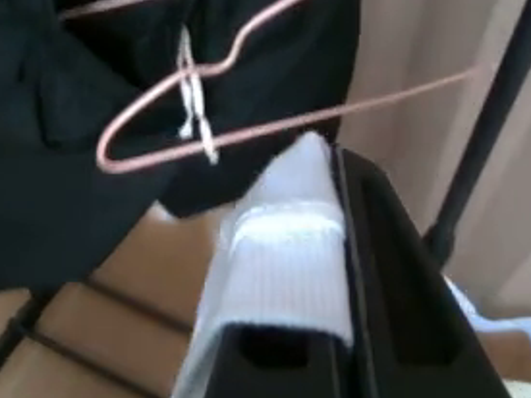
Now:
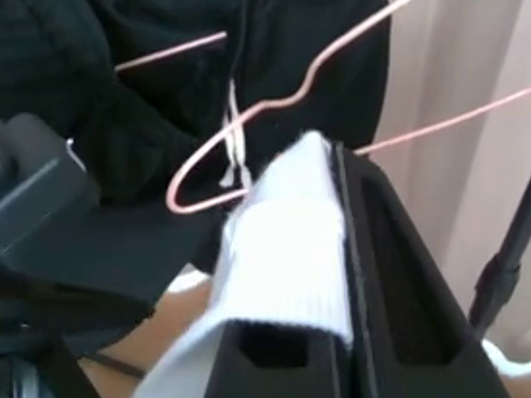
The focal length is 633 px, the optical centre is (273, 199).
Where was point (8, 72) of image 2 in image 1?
out of view
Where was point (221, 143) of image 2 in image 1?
[176, 94]
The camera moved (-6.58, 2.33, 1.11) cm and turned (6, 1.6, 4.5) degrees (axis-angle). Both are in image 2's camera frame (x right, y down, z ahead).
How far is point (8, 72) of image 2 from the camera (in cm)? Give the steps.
Match in image 1: out of view, so can't triangulate
Depth by eye ≈ 46.9 cm
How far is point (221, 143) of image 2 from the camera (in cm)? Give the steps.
Match in image 1: (176, 94)
Lens distortion: small
Corrected for the turn = (176, 94) rotated by (-6, -1.6, -4.5) degrees = (154, 169)
Disparity in x = 154 − 221 = -67 px
Pixels from centre = 154 − 273 = -119 px
Depth = (focal length × move right − pixels from centre × move ahead) ÷ disparity = (633 × (-6.58) − (-119) × 1.11) ÷ (-67) = (-4165.14 − (-132.09)) ÷ (-67) = -4033.05 ÷ (-67) = 60.2 cm
